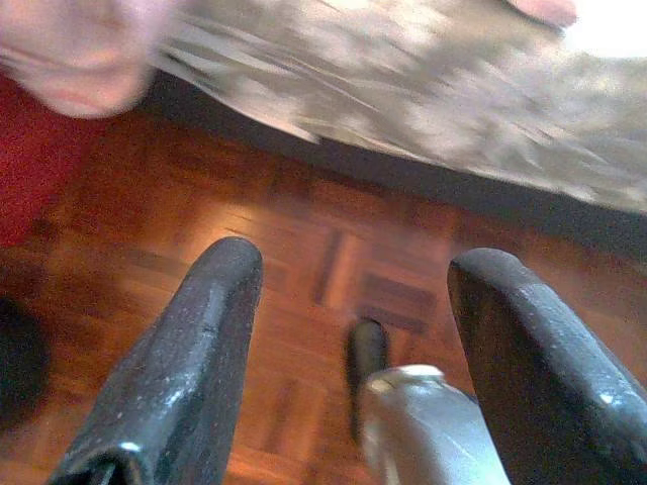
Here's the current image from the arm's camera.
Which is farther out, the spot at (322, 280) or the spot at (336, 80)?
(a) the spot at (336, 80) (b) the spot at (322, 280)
b
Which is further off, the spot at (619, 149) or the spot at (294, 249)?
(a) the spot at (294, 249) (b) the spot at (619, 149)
a
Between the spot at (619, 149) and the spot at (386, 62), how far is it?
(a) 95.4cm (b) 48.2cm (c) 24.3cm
c
